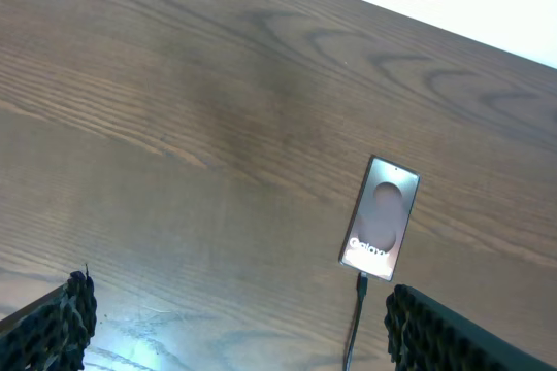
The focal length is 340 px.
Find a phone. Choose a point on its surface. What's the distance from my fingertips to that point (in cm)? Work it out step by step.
Where the fingertips would meet: at (243, 304), depth ≈ 9.5 cm
Phone: at (387, 194), depth ≈ 47.7 cm
Forward = object depth − fingertip depth = 47.7 − 9.5 = 38.2 cm
Right of the fingertips ≈ 20.1 cm
Down from the fingertips ≈ -2.2 cm
Total distance = √(forward² + right² + down²) = √(38.2² + 20.1² + (-2.2)²) = 43.2 cm
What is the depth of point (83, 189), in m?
0.431
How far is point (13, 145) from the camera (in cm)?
43.0
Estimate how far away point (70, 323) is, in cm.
9.1
